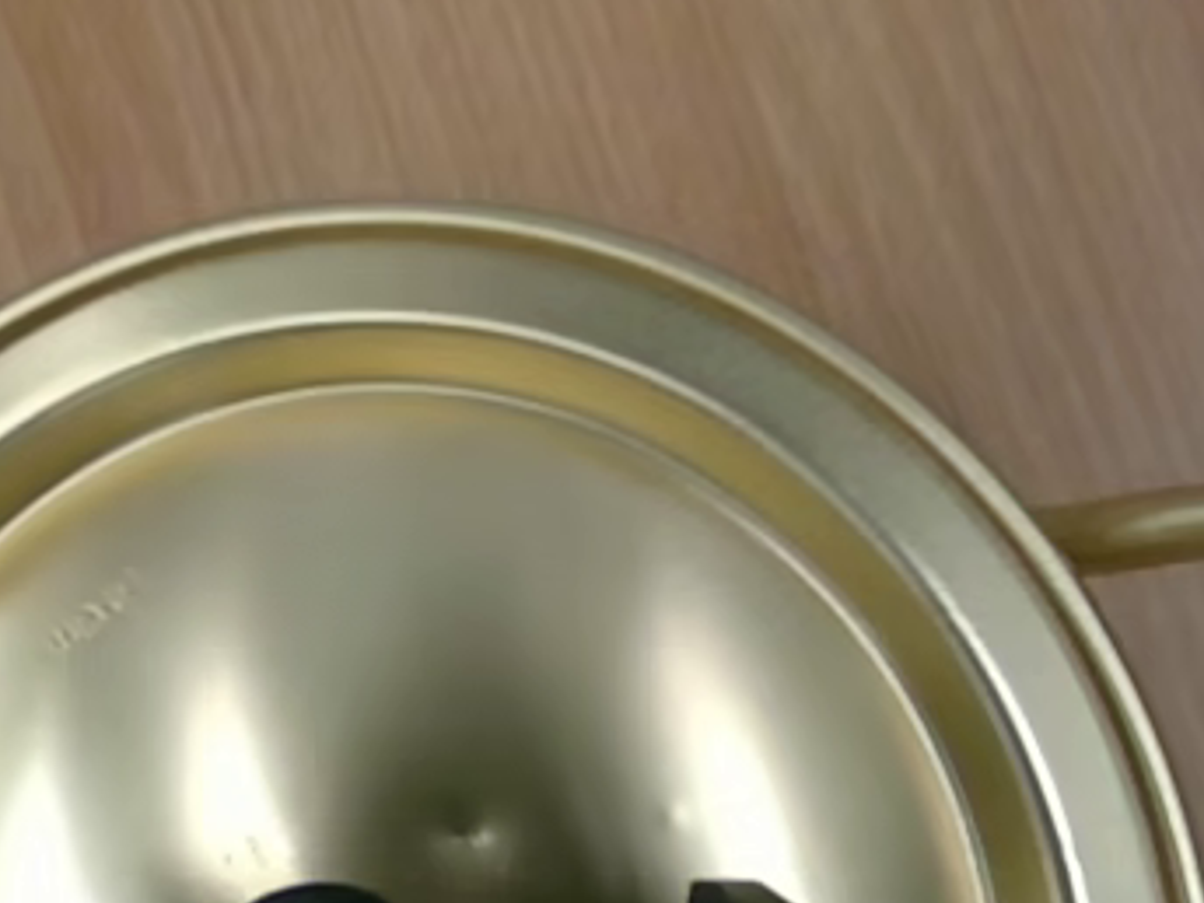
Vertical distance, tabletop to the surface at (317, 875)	66 mm.
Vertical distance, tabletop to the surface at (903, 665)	65 mm.
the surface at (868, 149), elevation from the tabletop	0 mm.
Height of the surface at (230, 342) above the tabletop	74 mm.
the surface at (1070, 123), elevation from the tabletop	0 mm.
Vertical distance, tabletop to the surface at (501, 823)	65 mm.
